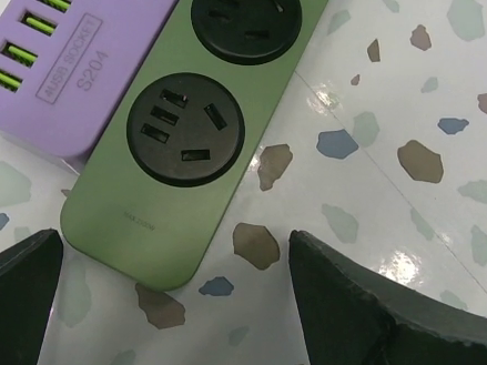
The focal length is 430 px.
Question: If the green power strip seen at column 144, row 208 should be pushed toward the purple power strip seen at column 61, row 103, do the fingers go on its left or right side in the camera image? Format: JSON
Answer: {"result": "right"}

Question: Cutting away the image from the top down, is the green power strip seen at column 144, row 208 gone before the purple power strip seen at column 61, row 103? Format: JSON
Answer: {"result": "no"}

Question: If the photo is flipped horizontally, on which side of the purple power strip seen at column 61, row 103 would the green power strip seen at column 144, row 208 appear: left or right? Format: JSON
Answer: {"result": "left"}

